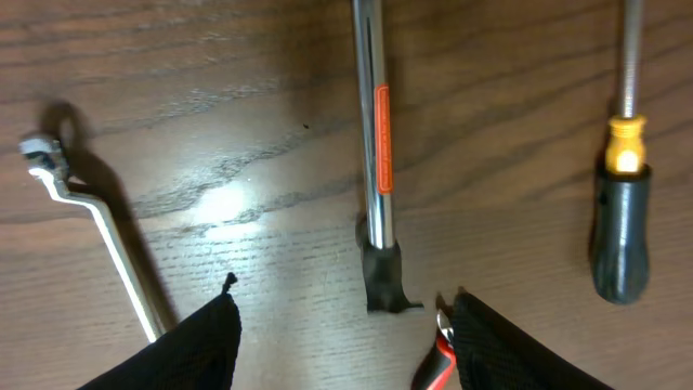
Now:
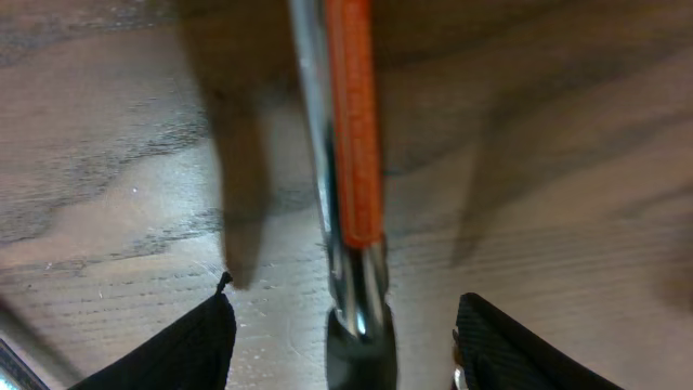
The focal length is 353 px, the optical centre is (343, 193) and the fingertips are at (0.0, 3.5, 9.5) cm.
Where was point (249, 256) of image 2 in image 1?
[307, 224]
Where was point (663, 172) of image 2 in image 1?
[548, 172]
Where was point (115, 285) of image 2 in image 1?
[220, 244]
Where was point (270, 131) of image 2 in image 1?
[329, 146]
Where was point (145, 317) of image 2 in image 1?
[233, 269]
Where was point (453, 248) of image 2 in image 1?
[432, 220]
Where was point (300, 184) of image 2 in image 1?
[343, 177]
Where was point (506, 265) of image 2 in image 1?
[465, 233]
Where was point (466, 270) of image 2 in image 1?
[441, 236]
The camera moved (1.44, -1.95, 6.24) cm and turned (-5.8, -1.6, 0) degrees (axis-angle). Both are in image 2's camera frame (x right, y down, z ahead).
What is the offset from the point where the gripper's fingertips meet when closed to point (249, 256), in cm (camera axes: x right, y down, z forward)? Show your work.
Same point in image 1: (307, 224)
Lens distortion: small
Without the rotation = (307, 224) rotated by (5.8, 1.6, 0) degrees = (317, 188)
Disparity in x = 317 - 249 = 68 px
Pixels from centre = 317 - 343 = -26 px
Depth = (focal length * move right - pixels from centre * move ahead) / disparity = (353 * 1.44 - (-26) * 6.24) / 68 = (508.32 - (-162.24)) / 68 = 670.56 / 68 = 9.9 cm
Right of the camera = (x - centre x) * depth / focal length = (249 - 343) * 9.9 / 353 = -2.6 cm
Down from the camera = (y - centre y) * depth / focal length = (256 - 193) * 9.9 / 353 = 1.8 cm
Offset = (right, down, depth) - fingertips = (-2.6, 1.8, 9.9) - (0.0, 3.5, 9.5) = (-2.6, -1.7, 0.4) cm
Would the fingertips close on that exact spot? maybe
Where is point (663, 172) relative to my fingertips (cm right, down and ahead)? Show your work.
Same point in image 1: (548, 172)
Lens distortion: small
Without the rotation = (548, 172) rotated by (5.8, 1.6, 0) degrees = (564, 135)
Disparity in x = 564 - 663 = -99 px
Pixels from centre = 564 - 343 = 221 px
Depth = (focal length * move right - pixels from centre * move ahead) / disparity = (353 * 1.44 - 221 * 6.24) / (-99) = (508.32 - 1379.04) / (-99) = -870.72 / (-99) = 8.8 cm
Right of the camera = (x - centre x) * depth / focal length = (663 - 343) * 8.8 / 353 = 8.0 cm
Down from the camera = (y - centre y) * depth / focal length = (172 - 193) * 8.8 / 353 = -0.5 cm
Offset = (right, down, depth) - fingertips = (8.0, -0.5, 8.8) - (0.0, 3.5, 9.5) = (8.0, -4.0, -0.7) cm
Would the fingertips close on that exact spot? no
